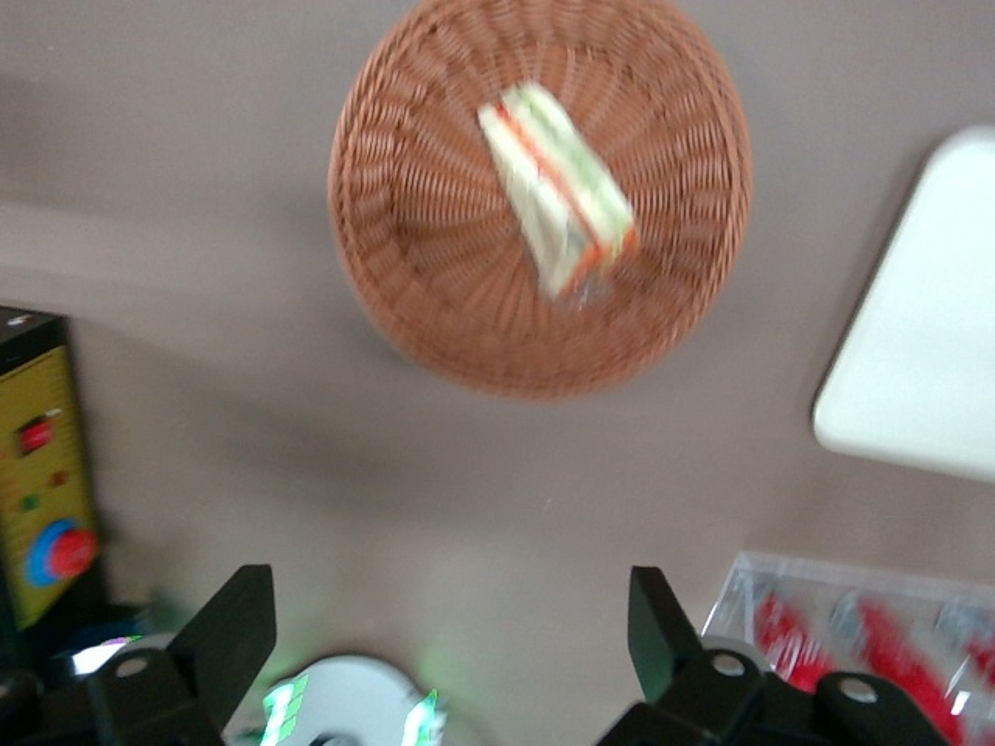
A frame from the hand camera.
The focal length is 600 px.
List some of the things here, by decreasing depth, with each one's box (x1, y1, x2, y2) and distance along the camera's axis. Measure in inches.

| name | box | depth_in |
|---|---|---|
| clear plastic container | [704, 553, 995, 746] | 25.2 |
| yellow control box | [0, 308, 106, 667] | 20.9 |
| white plastic tray | [813, 127, 995, 482] | 20.7 |
| brown wicker basket | [328, 0, 751, 398] | 18.8 |
| wrapped sandwich | [479, 82, 639, 298] | 14.1 |

